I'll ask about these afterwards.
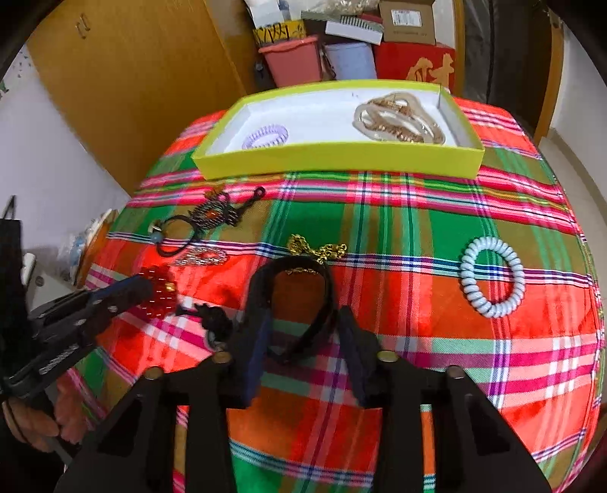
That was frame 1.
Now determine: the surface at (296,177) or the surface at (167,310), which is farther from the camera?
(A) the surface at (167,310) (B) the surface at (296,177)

(B)

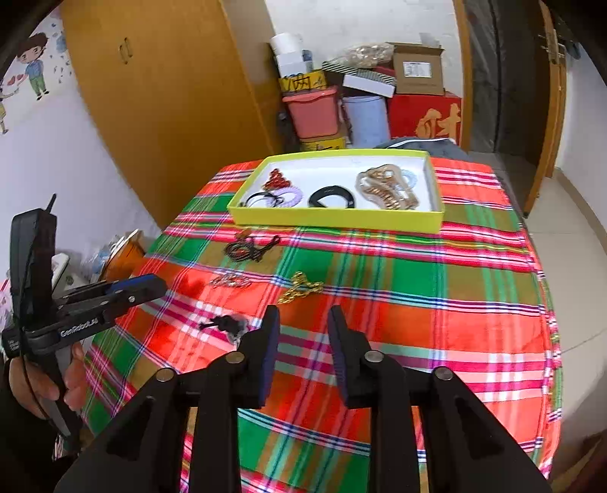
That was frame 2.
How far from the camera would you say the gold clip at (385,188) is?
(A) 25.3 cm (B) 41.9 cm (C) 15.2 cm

(A)

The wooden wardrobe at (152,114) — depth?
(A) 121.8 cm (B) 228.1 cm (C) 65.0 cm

(C)

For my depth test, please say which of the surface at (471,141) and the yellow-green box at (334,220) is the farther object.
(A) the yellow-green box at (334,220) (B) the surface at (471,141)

(B)

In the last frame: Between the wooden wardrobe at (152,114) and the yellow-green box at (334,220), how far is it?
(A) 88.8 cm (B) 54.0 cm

(A)

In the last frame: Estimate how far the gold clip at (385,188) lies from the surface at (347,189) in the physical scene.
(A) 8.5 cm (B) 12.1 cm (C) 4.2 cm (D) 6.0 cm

(D)

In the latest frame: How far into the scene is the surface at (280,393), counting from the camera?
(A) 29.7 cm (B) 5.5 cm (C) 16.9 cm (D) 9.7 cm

(C)

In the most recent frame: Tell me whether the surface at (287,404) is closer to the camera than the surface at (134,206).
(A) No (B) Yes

(B)

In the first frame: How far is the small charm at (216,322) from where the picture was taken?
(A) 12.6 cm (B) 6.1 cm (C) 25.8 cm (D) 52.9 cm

(A)

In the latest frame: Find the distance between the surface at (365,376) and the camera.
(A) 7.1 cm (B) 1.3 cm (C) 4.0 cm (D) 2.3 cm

(A)

